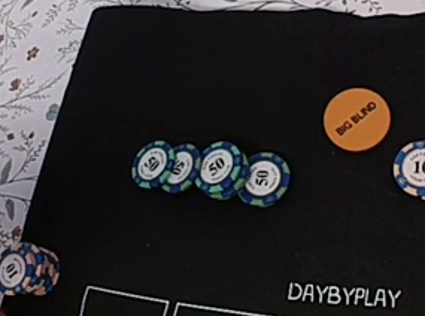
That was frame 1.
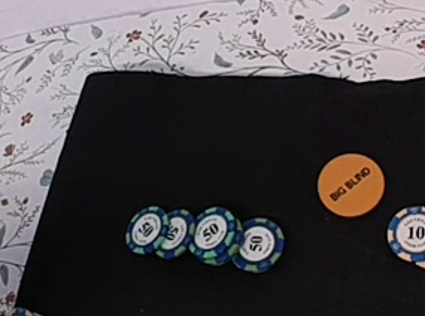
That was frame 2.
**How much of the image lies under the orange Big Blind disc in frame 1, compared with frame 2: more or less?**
More

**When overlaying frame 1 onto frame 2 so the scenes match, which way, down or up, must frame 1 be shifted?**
Down

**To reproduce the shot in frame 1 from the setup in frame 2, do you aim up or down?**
Down

